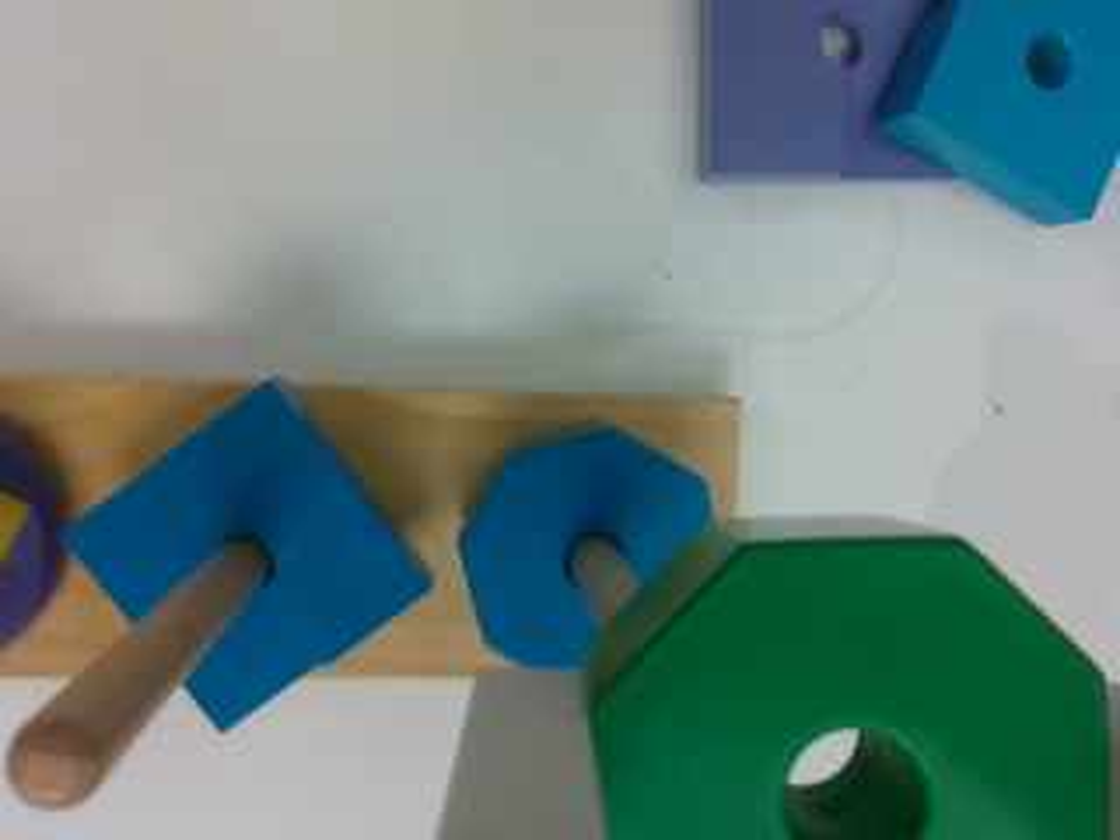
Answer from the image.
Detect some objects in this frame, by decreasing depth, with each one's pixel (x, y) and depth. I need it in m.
1. wooden peg board: [425, 456]; 0.315 m
2. purple square block: [775, 106]; 0.313 m
3. light blue block: [1020, 99]; 0.309 m
4. blue octagonal block: [551, 491]; 0.289 m
5. blue square block: [264, 470]; 0.274 m

